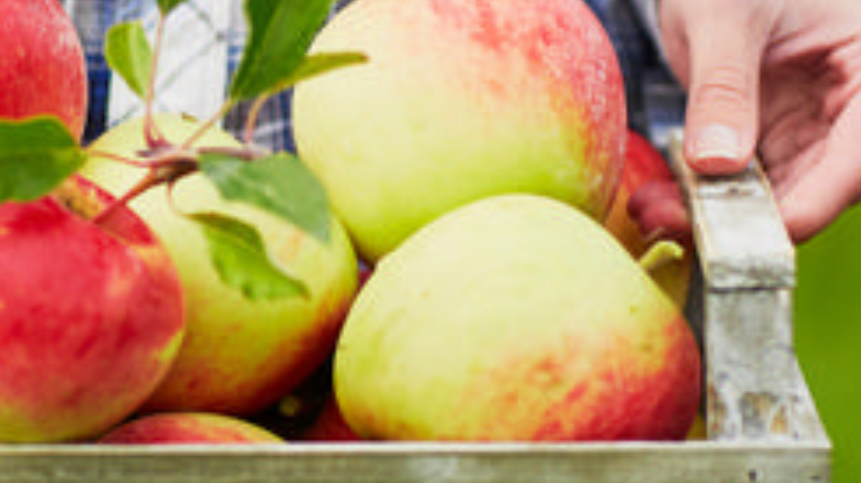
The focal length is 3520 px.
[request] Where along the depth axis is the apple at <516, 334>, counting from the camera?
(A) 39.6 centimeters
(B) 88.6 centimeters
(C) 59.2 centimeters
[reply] B
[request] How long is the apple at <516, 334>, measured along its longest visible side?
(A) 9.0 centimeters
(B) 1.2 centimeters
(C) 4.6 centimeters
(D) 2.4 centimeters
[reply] A
